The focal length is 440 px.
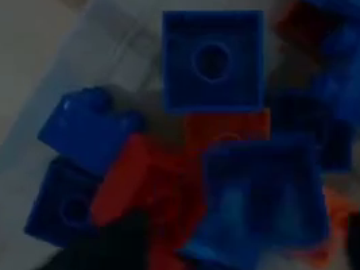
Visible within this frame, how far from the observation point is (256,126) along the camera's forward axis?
6.23 inches

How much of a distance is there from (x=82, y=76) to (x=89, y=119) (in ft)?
0.127

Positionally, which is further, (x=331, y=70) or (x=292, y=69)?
(x=292, y=69)

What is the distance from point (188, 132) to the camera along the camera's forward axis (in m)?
0.153

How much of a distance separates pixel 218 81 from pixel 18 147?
4.04 inches

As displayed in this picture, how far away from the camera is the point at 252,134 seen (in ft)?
0.517

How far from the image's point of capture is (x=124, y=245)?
83 mm

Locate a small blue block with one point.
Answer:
(255,200)

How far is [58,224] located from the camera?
0.178 meters

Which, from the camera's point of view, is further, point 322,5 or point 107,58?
point 107,58

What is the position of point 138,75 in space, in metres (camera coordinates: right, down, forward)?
(-0.017, -0.026, 0.190)

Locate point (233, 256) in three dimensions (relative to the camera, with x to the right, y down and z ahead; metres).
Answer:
(0.014, 0.031, 0.111)

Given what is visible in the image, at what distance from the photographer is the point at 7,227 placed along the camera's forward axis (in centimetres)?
20.5

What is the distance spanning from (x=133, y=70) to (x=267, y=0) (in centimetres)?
6.4

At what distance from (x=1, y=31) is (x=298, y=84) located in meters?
0.128

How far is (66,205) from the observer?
6.96 inches

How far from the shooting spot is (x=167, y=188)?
5.65 inches

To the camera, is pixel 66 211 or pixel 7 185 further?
pixel 7 185
